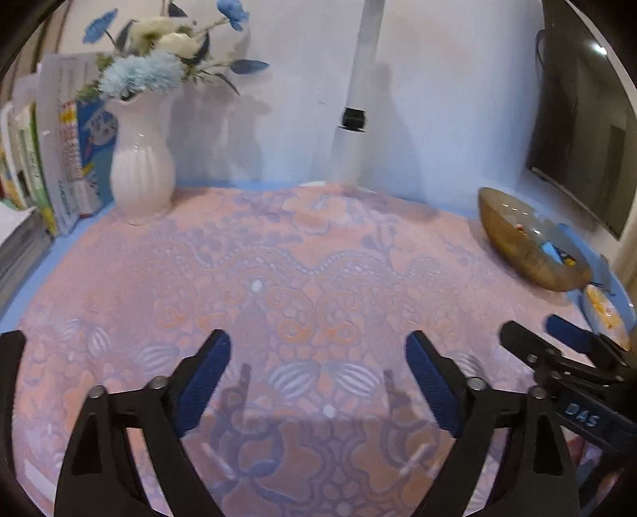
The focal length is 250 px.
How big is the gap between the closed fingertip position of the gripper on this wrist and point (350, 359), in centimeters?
5.1

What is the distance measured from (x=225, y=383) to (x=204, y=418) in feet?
0.091

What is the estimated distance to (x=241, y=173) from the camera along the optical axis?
0.411 metres

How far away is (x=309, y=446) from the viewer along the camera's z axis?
0.111m

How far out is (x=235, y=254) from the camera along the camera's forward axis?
0.771 ft

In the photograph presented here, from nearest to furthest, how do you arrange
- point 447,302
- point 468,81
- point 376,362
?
point 376,362 → point 447,302 → point 468,81

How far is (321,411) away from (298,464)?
0.038 m

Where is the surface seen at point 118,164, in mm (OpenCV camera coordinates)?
(-235, -120, 202)

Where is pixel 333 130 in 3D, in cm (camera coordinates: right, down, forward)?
(3.1, -23.0, 37.1)

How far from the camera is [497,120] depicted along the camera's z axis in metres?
0.333

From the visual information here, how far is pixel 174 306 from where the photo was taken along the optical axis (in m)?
0.173

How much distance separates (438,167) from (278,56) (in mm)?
358

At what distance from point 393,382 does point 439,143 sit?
0.431 m

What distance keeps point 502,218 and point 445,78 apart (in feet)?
0.917

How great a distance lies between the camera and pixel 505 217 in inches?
13.99

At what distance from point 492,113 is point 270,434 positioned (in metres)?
0.599

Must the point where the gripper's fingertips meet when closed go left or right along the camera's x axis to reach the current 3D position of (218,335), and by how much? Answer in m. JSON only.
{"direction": "left", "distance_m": 0.044}

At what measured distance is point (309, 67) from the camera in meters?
0.299

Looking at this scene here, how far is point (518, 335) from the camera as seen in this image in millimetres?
112

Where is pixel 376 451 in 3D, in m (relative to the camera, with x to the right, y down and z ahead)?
(0.036, 0.109, 0.110)

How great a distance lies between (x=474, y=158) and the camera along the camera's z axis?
39.4 cm

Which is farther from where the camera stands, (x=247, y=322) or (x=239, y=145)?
(x=239, y=145)

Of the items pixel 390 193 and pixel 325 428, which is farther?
pixel 390 193

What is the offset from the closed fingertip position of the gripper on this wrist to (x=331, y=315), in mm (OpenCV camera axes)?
(13, 5, 61)

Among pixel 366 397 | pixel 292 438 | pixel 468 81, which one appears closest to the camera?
pixel 292 438

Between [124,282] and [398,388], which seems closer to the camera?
[398,388]

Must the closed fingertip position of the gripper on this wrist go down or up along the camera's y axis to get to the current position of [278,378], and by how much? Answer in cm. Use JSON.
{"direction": "down", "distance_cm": 3.8}
